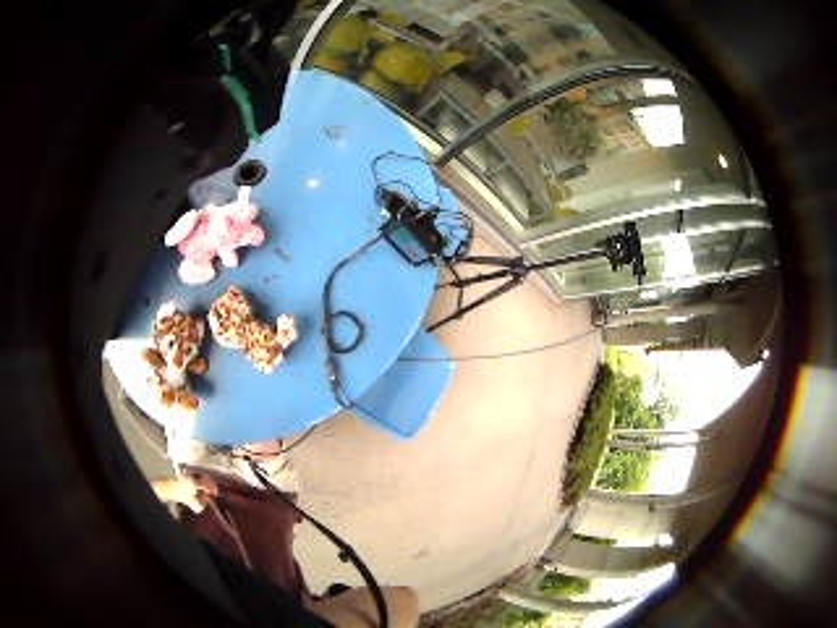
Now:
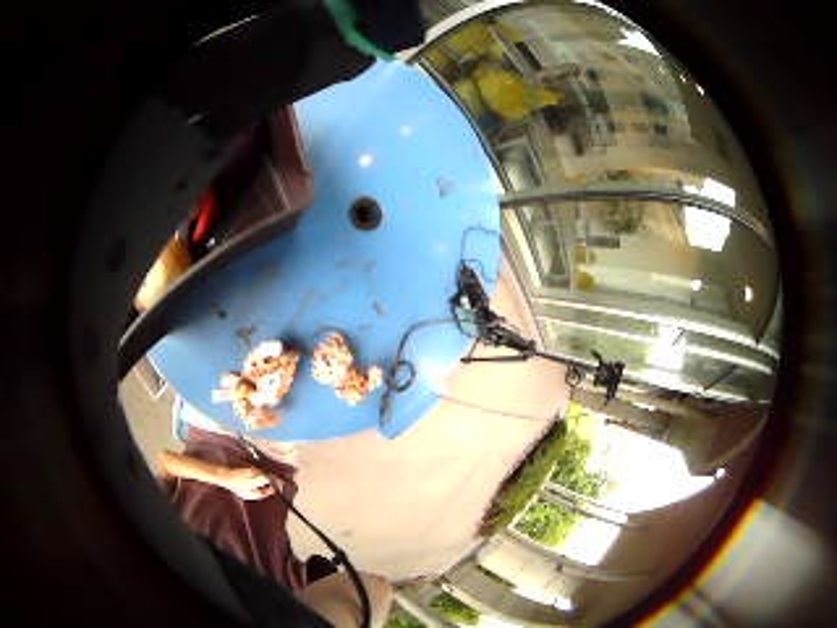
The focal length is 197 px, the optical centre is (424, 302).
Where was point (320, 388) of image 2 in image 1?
[238, 362]
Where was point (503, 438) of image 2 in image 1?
[549, 404]
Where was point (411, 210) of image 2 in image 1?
[298, 157]
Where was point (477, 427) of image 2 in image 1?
[515, 401]
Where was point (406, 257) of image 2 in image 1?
[301, 196]
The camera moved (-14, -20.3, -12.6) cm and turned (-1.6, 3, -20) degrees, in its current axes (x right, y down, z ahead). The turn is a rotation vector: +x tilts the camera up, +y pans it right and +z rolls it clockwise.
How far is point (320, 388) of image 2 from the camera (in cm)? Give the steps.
Match in image 1: (238, 362)
Lens distortion: too large to triangulate
Estimated depth ≈ 36.4 cm
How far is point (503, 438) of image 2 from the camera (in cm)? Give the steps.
Match in image 1: (549, 404)
Lens distortion: too large to triangulate
Estimated depth ≈ 194.2 cm
